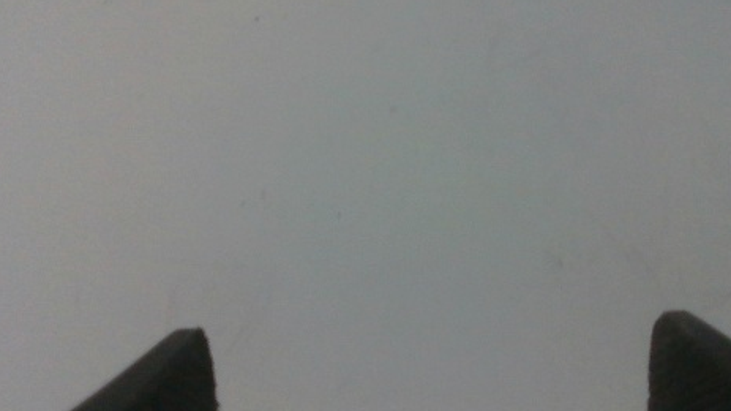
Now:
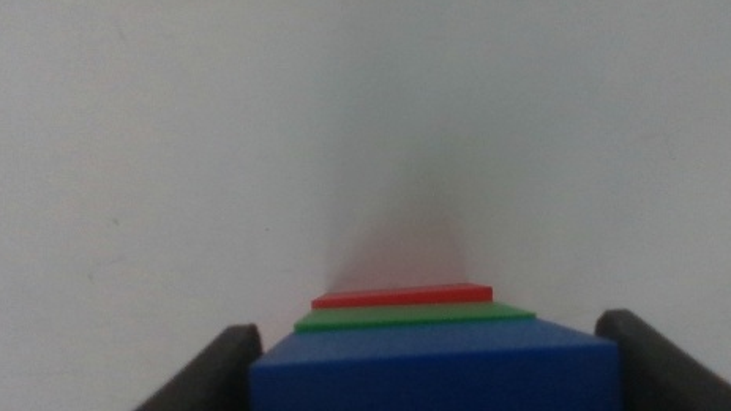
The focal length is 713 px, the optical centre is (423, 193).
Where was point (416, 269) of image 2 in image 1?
out of view
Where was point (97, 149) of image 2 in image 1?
out of view
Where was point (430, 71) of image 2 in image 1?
out of view
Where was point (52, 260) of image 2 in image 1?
[726, 125]
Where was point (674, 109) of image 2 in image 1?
out of view
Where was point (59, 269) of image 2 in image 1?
out of view
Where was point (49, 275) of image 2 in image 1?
[724, 135]
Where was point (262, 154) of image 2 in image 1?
out of view
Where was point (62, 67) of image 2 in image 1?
out of view
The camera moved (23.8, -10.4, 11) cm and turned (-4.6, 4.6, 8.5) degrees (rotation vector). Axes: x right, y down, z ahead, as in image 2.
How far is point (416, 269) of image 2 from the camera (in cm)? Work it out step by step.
Same point in image 1: out of view, so can't triangulate
Depth ≈ 24.9 cm
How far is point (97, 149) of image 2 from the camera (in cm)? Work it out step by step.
Same point in image 1: out of view, so can't triangulate
Depth ≈ 25.1 cm
